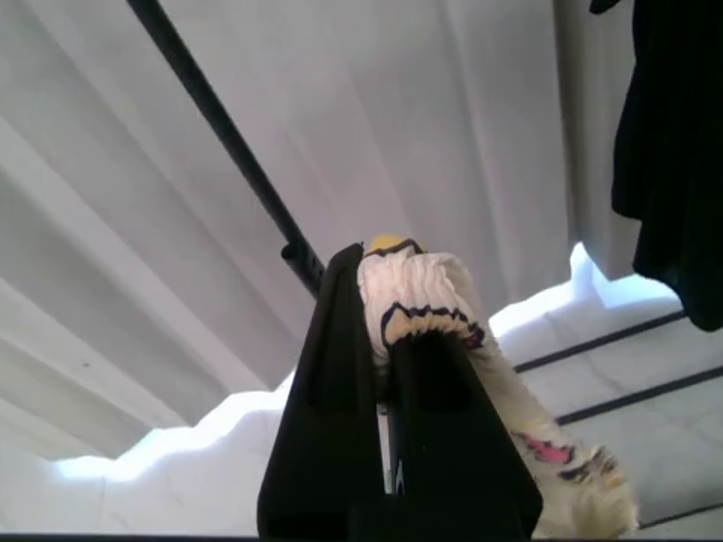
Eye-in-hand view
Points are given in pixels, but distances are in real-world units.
The distance from the spot at pixel (270, 127) to the spot at pixel (119, 416) is 0.965 metres.
The spot at pixel (119, 416) appears at a camera distance of 1.309 metres.
Looking through the camera, the spot at pixel (54, 35) is about 0.644 metres away.
The depth at the spot at pixel (241, 304) is 1.166 metres.
The camera is separated from the spot at pixel (417, 60) by 0.760 metres.
The camera is separated from the spot at pixel (65, 262) by 0.934 metres.
From where the picture was taken, the spot at pixel (270, 127) is about 0.814 metres away.
The spot at pixel (15, 104) sits 0.693 metres from the camera.
